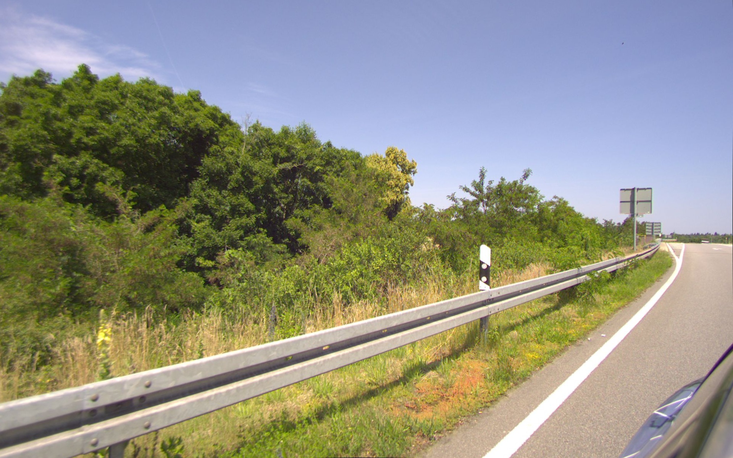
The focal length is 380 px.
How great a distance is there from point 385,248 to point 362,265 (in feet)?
5.97

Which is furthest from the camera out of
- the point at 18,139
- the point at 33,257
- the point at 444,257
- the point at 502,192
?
the point at 502,192

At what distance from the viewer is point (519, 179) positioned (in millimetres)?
23819

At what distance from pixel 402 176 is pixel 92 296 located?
1071 inches

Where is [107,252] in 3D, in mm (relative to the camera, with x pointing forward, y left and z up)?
(8717, 5852, -619)

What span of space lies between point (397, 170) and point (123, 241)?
88.5 ft

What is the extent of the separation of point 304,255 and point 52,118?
2216cm

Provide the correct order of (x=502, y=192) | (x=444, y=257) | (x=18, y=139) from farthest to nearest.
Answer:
(x=502, y=192) > (x=18, y=139) > (x=444, y=257)

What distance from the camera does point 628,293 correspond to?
849 centimetres

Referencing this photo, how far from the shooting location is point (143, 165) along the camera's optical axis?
23.7m

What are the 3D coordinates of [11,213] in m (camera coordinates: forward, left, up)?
(7.38, 6.82, 0.20)

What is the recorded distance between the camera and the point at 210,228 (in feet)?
75.6

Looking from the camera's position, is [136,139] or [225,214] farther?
[225,214]

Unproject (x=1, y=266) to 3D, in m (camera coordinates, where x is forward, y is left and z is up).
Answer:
(7.72, 7.33, -0.83)

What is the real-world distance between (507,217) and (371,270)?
20.0m

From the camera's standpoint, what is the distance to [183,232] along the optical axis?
24.6m

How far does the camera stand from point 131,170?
23.0 metres

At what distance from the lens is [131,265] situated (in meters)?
6.85

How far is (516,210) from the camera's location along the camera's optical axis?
73.9 feet

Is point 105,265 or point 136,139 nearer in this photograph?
point 105,265

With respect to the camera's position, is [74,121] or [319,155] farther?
[319,155]

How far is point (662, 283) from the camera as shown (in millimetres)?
10760

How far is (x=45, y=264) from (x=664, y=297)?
12.8 meters
